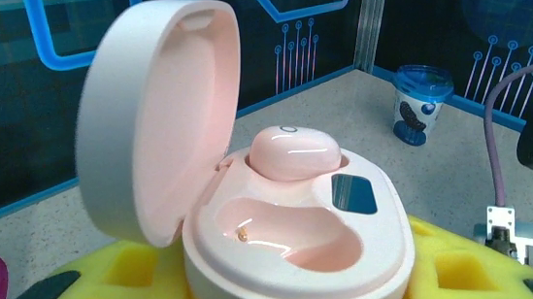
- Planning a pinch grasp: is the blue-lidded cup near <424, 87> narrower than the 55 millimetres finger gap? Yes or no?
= No.
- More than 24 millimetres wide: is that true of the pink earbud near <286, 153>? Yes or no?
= No.
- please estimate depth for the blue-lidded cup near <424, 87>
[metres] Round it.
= 0.57
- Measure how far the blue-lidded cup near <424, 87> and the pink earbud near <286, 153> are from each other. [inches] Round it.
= 21
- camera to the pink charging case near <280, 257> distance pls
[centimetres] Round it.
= 5
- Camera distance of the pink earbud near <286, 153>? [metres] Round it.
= 0.08
